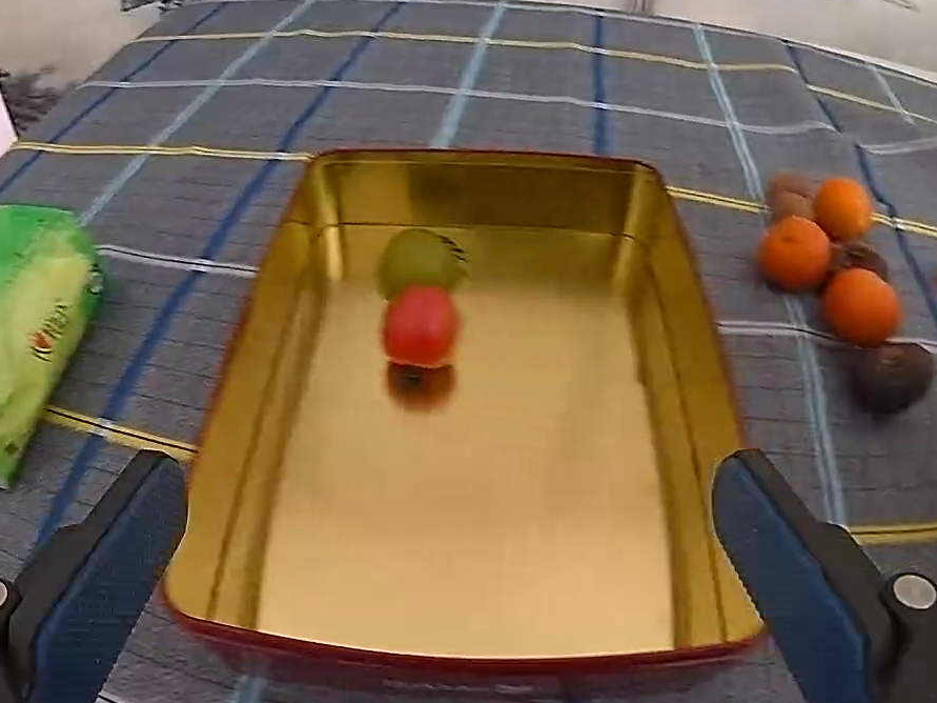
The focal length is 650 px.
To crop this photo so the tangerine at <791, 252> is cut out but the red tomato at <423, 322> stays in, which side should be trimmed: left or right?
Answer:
Right.
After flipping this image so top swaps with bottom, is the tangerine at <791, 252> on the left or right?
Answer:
Right.
